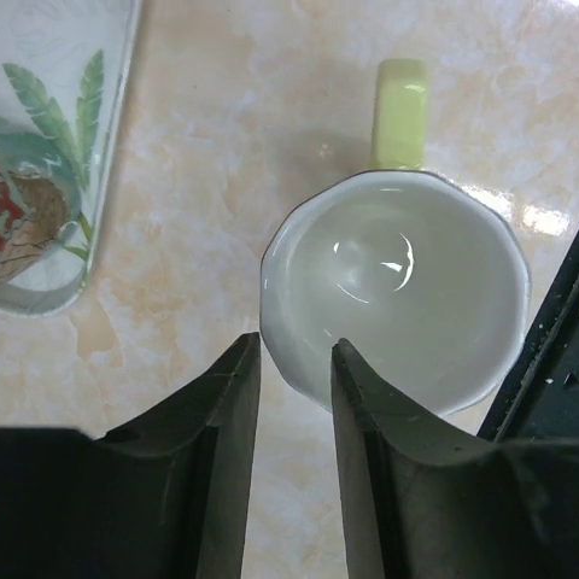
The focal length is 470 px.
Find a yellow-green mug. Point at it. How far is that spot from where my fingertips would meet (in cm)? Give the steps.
Where the fingertips would meet: at (292, 351), depth ≈ 14.9 cm
Yellow-green mug: at (395, 264), depth ≈ 17.1 cm
Ahead = object depth − fingertip depth = 17.1 − 14.9 = 2.2 cm
Right of the fingertips ≈ 3.7 cm
Down from the fingertips ≈ -2.8 cm
Total distance = √(ahead² + right² + down²) = √(2.2² + 3.7² + (-2.8)²) = 5.1 cm
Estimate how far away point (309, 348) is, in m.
0.159
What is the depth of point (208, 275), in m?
0.271
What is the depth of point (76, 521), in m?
0.035
